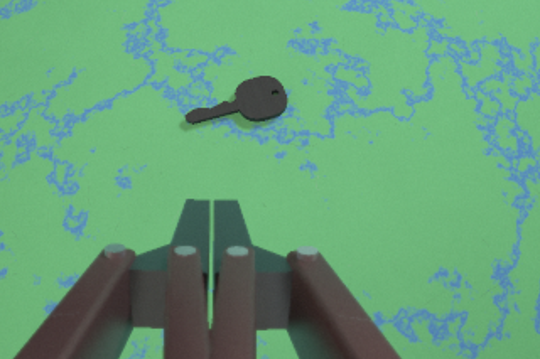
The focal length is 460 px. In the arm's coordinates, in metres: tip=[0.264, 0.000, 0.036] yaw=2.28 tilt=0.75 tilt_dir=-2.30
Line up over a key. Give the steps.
Key: at (247, 101)
Spot straight below the gripper: (231, 279)
Gap right in the picture: about 0.010 m
Gap up in the picture: about 0.094 m
Picture right, in the arm's axes = (cos(yaw), sin(yaw)) = (cos(2.28), sin(2.28)) = (-0.651, 0.759)
Picture up, in the arm's axes = (-sin(yaw), cos(yaw)) = (-0.759, -0.651)
Move = gap right * picture right + gap up * picture up = 0.010 * (-0.651, 0.759) + 0.094 * (-0.759, -0.651) = (-0.078, -0.054) m
Target = tip + move = (0.264, 0.000) + (-0.078, -0.054) = (0.186, -0.054) m
Distance to move = sqrt((-0.078)^2 + (-0.054)^2) = 0.095 m
Lined up before moving (within 0.02 m)? 0.095 >= 0.02, so no
